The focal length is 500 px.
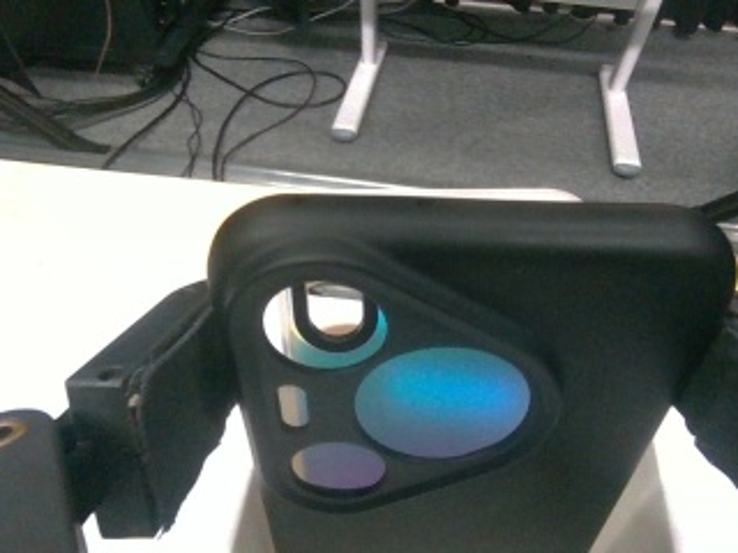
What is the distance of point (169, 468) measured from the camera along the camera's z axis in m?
0.073

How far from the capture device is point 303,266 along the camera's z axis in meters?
0.072

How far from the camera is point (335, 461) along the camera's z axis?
9.1 cm

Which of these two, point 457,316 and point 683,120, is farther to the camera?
point 683,120

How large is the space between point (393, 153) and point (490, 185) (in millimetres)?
270

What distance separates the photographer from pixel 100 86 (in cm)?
145.2

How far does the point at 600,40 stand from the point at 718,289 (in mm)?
1945

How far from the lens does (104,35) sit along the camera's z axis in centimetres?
125.8

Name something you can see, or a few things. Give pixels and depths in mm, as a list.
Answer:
- black phone case (464, 381): 81 mm

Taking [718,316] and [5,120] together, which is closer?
[718,316]

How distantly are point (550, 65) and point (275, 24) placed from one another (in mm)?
928

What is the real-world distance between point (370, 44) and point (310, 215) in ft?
5.121

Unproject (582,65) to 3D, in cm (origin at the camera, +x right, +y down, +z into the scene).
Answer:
(69.3, -68.5, 158.1)

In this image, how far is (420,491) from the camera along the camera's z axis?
0.094 meters

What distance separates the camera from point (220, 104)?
145.3 cm

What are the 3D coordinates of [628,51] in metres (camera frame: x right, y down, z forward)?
(0.707, -0.613, 1.318)

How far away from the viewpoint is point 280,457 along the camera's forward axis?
0.300ft
